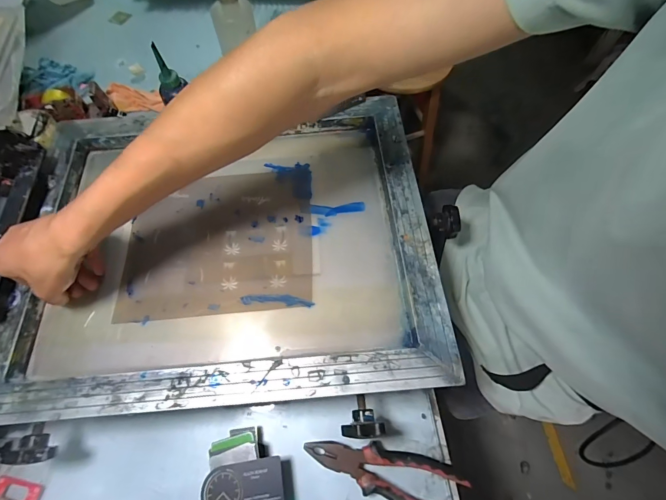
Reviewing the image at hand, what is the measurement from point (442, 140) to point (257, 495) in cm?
148.4

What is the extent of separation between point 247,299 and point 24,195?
0.296m

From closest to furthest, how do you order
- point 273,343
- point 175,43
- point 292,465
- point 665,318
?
point 665,318 < point 273,343 < point 292,465 < point 175,43

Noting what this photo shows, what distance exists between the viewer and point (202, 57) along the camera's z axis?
736 millimetres

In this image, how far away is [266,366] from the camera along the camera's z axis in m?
0.344

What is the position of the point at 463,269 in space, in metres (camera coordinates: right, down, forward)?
(0.187, 0.027, 0.497)

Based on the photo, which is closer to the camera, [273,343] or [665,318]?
[665,318]

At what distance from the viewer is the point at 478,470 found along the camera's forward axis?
1.082m

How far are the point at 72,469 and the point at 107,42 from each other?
918 mm

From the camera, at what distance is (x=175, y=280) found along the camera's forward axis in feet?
1.338

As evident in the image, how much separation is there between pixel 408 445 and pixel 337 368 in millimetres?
174

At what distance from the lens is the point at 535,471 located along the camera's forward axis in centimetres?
109.7

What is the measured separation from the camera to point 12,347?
1.147ft

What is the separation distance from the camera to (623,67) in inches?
8.55

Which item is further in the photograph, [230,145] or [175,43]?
[175,43]

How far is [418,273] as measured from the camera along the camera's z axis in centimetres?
38.6

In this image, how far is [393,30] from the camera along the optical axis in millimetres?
201

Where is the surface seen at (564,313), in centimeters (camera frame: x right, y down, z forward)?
(22.9, 6.3, 34.9)

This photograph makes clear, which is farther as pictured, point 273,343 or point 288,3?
point 288,3

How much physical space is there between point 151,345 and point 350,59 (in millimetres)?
353

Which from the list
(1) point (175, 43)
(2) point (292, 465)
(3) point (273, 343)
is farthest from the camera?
(1) point (175, 43)

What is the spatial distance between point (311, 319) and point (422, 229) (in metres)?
0.167

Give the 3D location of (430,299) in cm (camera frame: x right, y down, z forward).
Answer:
(10.5, 5.4, 37.5)
